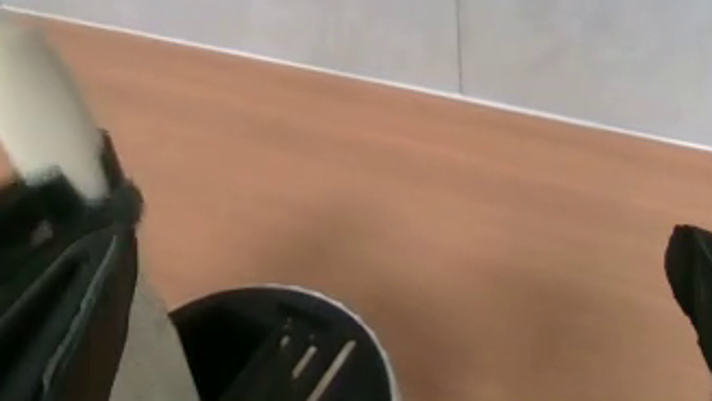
The 3D distance between the spot at pixel (x=336, y=149) and the spot at pixel (x=412, y=162) comes to 3.4 inches.
The z-distance from the camera to the spot at pixel (x=488, y=155) is 28.1 inches.
Between the spot at pixel (x=412, y=162) and the spot at pixel (x=393, y=275), the greater distance from the camera belongs to the spot at pixel (x=412, y=162).
The estimated depth of the spot at pixel (x=628, y=125) from the camera is 27.5 inches.
For the spot at pixel (x=107, y=51) versus the spot at pixel (x=336, y=149), closer to the camera is the spot at pixel (x=336, y=149).
The range from the camera to the spot at pixel (x=401, y=107) is 31.5 inches.
